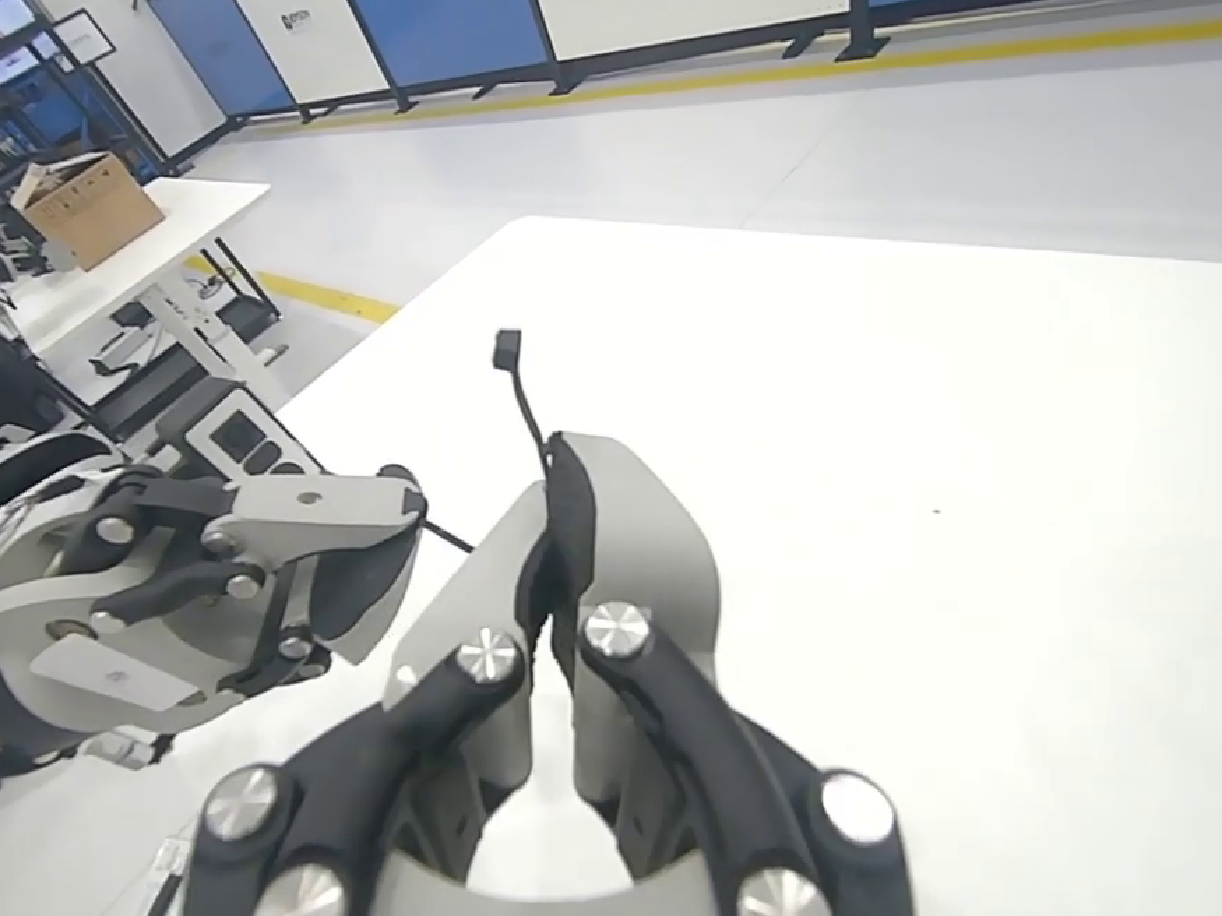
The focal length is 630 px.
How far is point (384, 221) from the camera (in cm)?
264.9
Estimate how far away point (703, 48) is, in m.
2.44
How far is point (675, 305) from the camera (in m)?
0.49
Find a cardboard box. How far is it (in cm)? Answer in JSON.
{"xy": [87, 193], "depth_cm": 136.2}
